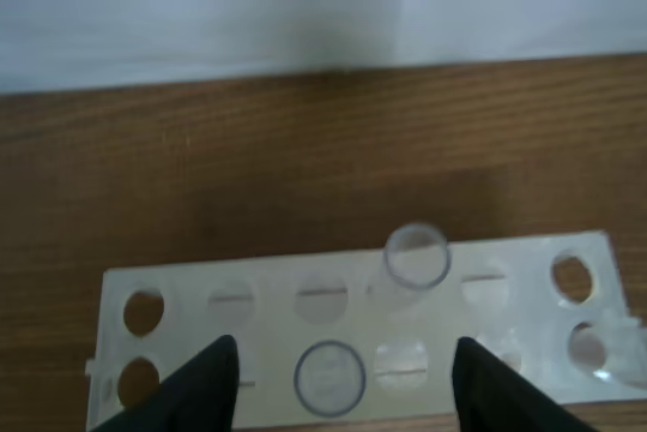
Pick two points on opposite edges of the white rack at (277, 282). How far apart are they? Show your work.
True span ≈ 18.3 cm
Edge pixels: (96, 355), (627, 314)
Span in pixels = √((627 − 96)² + (355 − 314)²) = 533 px
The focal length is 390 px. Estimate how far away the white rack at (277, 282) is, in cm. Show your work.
Distance from the camera = focal length × true span ÷ span in pixels = 390 × 18.3 ÷ 533 = 13.4 cm
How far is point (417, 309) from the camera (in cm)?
13.5
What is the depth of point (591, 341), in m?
0.131
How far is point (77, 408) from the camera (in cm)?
20.8
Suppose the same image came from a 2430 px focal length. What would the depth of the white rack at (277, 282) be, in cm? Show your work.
Distance from the camera = focal length × true span ÷ span in pixels = 2430 × 18.3 ÷ 533 = 83.4 cm
